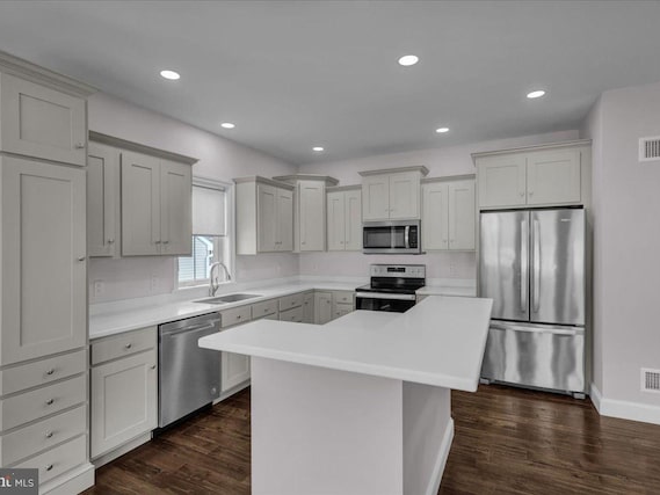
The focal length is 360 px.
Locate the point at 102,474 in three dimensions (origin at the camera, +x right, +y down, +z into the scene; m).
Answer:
(-1.49, 1.48, 2.34)

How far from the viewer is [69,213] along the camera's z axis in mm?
2120

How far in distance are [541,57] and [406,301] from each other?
2.75 meters

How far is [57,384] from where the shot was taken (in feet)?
6.80

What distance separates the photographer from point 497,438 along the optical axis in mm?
2764

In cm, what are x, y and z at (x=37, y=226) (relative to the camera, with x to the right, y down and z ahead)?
(-162, -12, 199)

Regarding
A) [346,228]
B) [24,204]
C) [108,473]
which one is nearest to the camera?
[24,204]

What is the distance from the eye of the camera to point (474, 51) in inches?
95.6

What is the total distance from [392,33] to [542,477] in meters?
2.96

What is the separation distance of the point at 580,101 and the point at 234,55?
3.07m

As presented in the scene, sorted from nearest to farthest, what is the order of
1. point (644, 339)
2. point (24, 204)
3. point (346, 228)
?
point (24, 204)
point (644, 339)
point (346, 228)

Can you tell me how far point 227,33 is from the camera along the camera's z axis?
7.21 feet

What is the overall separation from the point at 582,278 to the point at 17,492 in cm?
443

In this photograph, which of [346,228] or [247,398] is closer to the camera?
[247,398]

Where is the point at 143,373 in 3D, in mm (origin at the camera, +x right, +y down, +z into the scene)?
(-1366, 925, 2625)

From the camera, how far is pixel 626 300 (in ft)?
10.1

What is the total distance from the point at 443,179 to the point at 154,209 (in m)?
3.25

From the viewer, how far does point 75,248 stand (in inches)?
84.8

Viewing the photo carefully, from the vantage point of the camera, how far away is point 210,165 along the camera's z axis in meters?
4.06

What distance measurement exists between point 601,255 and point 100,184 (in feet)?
13.7

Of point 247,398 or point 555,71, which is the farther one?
point 247,398

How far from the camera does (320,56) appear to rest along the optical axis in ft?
8.13

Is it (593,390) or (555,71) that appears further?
(593,390)
